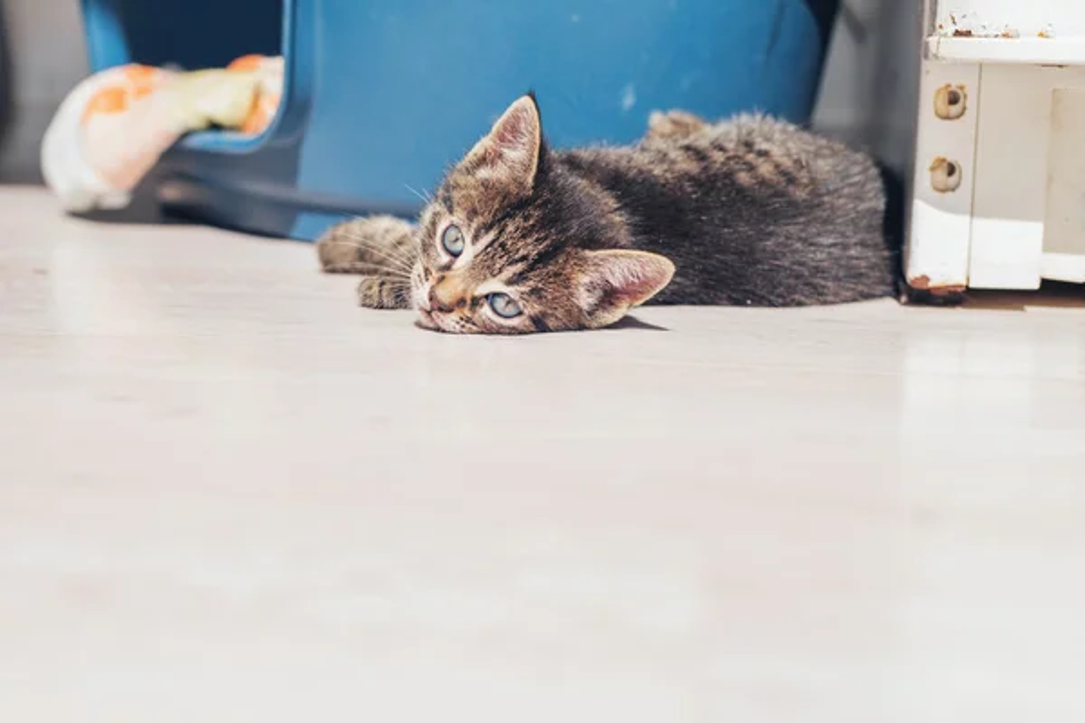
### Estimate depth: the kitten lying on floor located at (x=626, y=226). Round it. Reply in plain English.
Looking through the camera, the kitten lying on floor located at (x=626, y=226) is about 0.94 m away.

